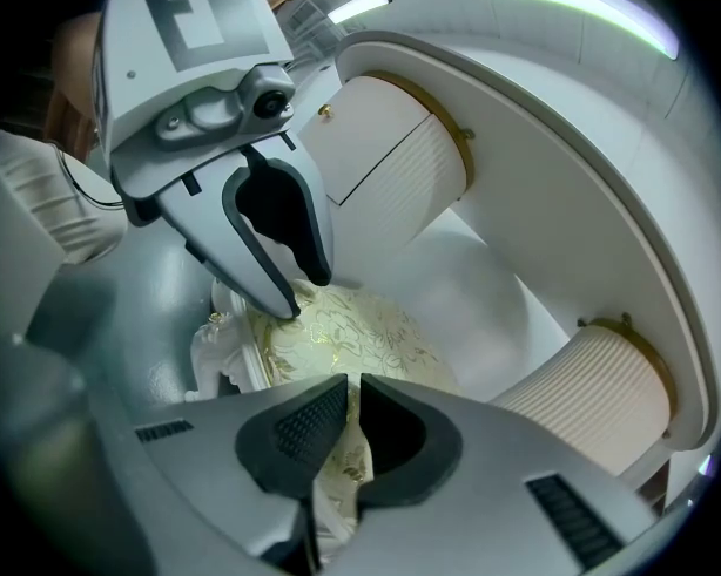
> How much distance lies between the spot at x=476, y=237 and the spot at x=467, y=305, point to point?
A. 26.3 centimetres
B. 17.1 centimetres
A
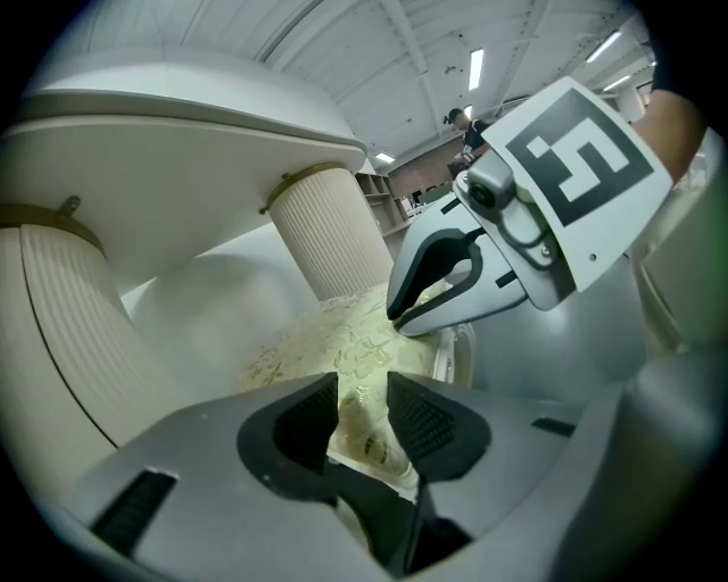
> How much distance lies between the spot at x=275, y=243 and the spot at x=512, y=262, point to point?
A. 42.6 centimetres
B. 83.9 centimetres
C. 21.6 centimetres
B
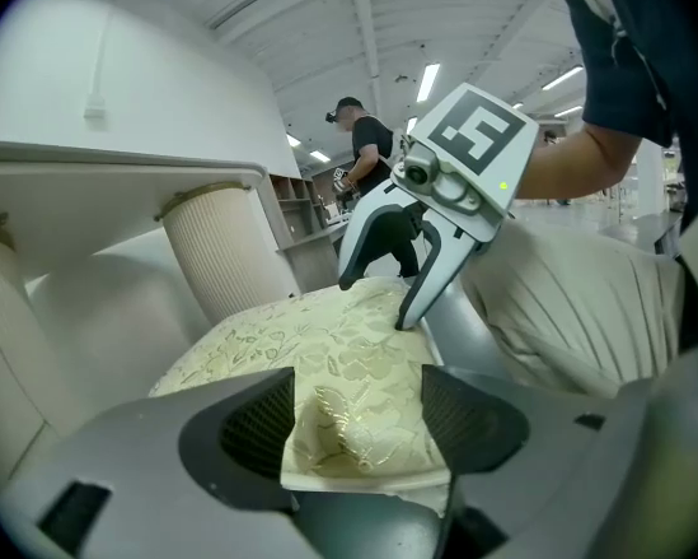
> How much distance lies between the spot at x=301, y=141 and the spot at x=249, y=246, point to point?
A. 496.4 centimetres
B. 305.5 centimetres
A
